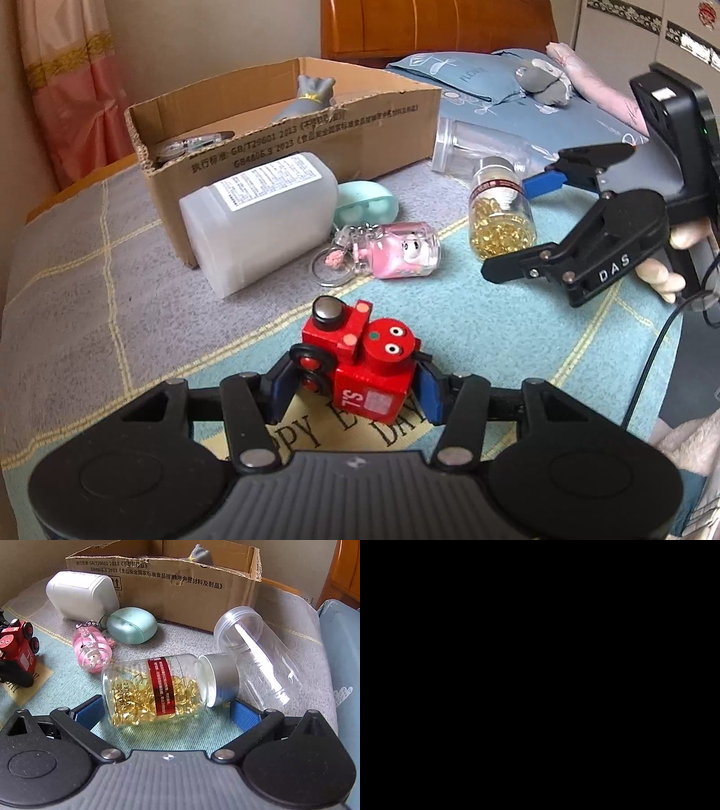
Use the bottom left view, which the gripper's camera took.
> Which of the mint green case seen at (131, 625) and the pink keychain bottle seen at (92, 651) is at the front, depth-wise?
The pink keychain bottle
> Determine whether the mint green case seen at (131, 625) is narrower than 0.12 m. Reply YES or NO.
YES
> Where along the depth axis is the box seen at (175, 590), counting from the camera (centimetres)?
Roughly 19.8 cm
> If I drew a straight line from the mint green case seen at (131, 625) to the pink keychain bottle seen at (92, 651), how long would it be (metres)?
Roughly 0.054 m
